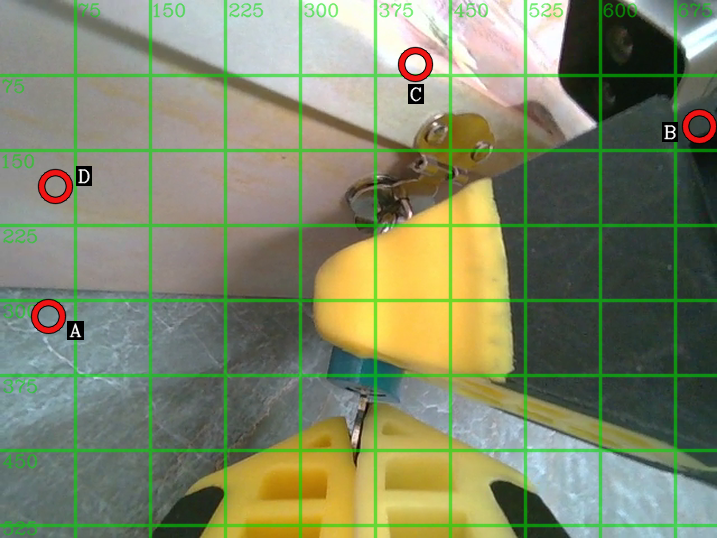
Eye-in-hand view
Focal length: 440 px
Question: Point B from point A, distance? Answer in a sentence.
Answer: The actual distance between point B and point A is close to 126 millimetres.

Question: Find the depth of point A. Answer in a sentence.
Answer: The depth at point A is 98 millimetres.

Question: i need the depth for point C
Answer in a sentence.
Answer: The estimated depth of point C from the camera is 69 millimetres.

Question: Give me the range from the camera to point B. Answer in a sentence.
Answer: Point B is at a depth of 61 millimetres.

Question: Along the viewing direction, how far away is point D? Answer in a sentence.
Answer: The range from the camera to point D is 74 millimetres.

